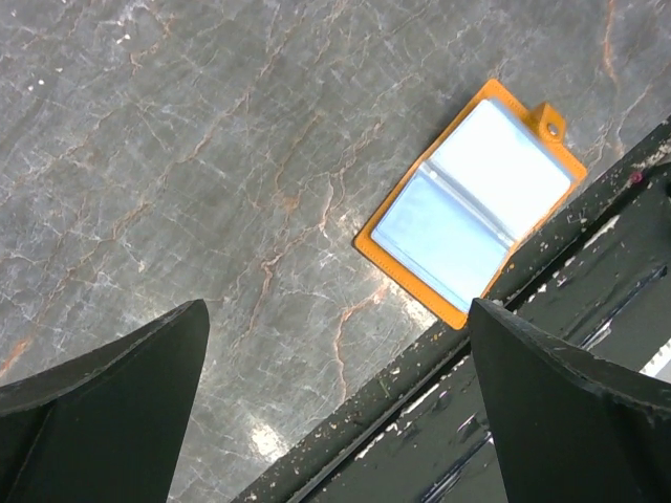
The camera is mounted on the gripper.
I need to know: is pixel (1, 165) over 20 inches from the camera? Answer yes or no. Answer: No
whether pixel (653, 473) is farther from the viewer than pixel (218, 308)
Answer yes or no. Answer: No
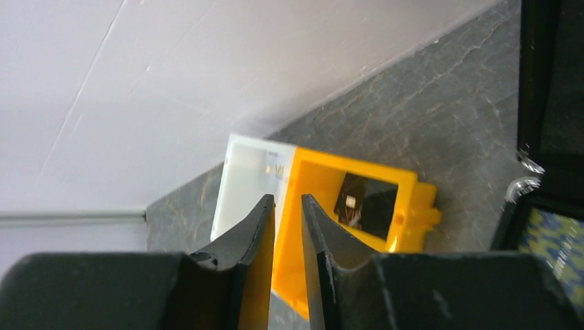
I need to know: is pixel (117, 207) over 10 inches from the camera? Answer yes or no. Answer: Yes
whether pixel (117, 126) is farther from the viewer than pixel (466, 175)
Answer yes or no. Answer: Yes
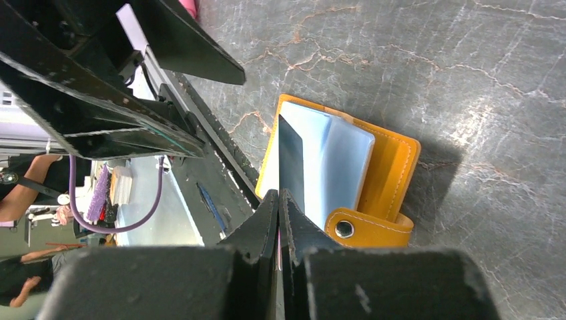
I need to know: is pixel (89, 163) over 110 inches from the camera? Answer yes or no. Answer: No
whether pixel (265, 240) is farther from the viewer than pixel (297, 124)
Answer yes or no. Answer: No
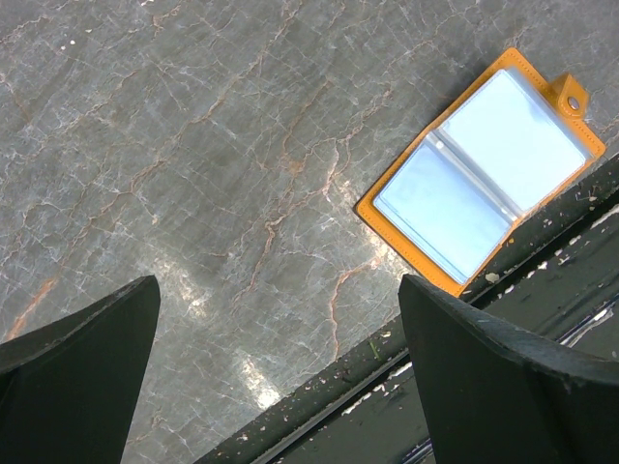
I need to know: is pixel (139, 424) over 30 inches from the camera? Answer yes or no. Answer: No
